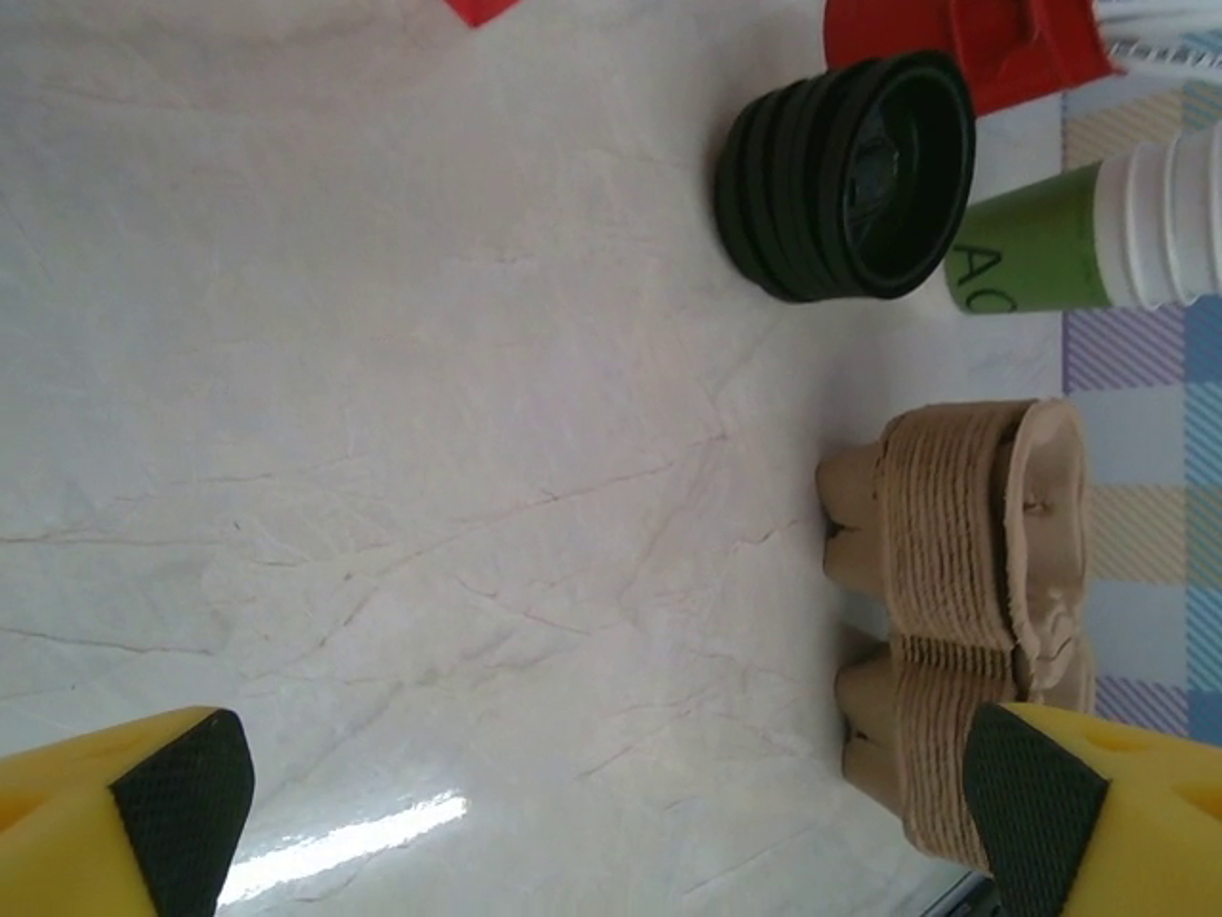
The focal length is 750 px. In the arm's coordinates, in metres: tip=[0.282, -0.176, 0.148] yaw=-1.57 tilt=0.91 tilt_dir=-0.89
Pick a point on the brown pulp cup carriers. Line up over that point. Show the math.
Brown pulp cup carriers: at (965, 595)
Spot straight below the gripper: (234, 628)
Gap right in the picture ≈ 0.253 m
Gap up in the picture ≈ -0.006 m, after correcting for the viewing angle (in raw pixels, the point is above the landing spot)
Picture right, in the arm's axes = (cos(yaw), sin(yaw)) = (cos(-1.57), sin(-1.57)) = (0.001, -1.000)
Picture up, in the arm's axes = (-sin(yaw), cos(yaw)) = (1.000, 0.001)
Move = gap right × picture right + gap up × picture up = 0.253 × (0.001, -1.000) + (-0.006) × (1.000, 0.001) = (-0.006, -0.253) m
Goal = tip + move = (0.282, -0.176) + (-0.006, -0.253) = (0.276, -0.429) m
Distance to move = √((-0.006)² + (-0.253)²) = 0.253 m
Already lined up (within 0.02 m)? 0.253 ≥ 0.02, so no
